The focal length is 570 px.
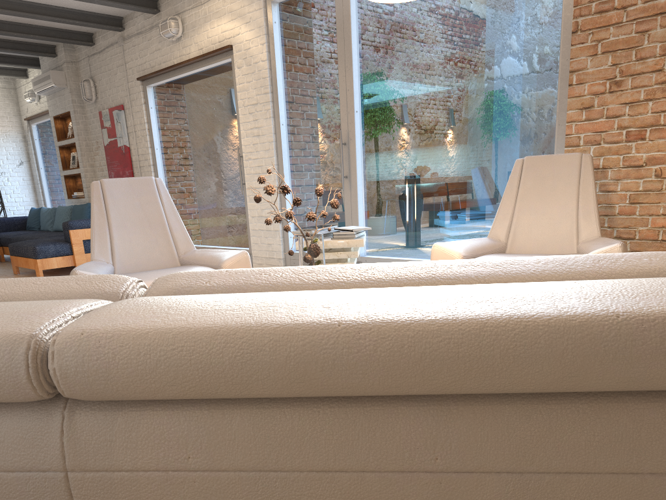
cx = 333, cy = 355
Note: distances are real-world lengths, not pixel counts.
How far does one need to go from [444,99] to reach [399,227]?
108 cm

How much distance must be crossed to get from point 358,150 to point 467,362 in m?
4.83

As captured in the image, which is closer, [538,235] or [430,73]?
[538,235]

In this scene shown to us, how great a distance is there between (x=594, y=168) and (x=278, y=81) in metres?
3.27

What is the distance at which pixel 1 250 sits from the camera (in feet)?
29.0

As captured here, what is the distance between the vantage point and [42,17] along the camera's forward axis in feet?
21.3

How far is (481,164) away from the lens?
430 cm

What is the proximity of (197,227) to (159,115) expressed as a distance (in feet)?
4.95

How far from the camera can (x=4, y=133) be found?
33.3ft

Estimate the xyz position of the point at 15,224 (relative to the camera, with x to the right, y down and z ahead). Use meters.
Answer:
(-5.38, -2.22, 9.60)

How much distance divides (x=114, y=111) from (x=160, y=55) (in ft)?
4.65

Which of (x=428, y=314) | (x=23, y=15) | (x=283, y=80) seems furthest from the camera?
(x=23, y=15)

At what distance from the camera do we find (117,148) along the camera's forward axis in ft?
26.2

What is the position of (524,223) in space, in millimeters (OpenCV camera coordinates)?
(1196, -825, 3541)

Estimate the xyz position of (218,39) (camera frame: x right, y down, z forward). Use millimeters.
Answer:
(-1195, -3310, 5937)

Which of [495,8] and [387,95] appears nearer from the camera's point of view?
[495,8]

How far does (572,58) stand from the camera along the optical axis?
358 cm

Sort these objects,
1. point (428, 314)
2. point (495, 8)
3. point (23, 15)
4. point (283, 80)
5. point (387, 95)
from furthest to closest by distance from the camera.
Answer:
1. point (23, 15)
2. point (283, 80)
3. point (387, 95)
4. point (495, 8)
5. point (428, 314)

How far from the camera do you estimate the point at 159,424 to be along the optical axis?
686mm

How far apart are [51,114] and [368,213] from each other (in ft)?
21.5

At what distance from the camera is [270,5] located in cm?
535

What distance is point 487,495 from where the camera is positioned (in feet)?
2.17

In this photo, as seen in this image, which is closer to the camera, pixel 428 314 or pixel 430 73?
pixel 428 314
